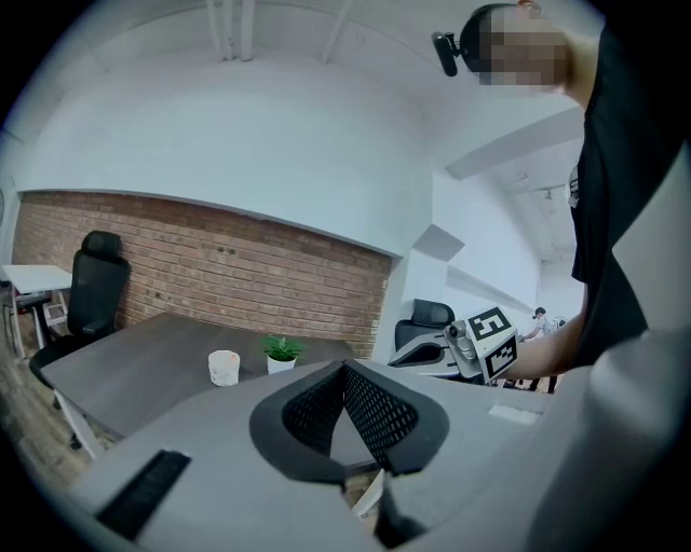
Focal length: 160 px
range the spot at pixel column 416, row 153 to the cup @ column 224, row 367: 176.6 cm.
direct distance the spot at pixel column 274, row 198–the spot at pixel column 242, row 328: 76.6 cm.
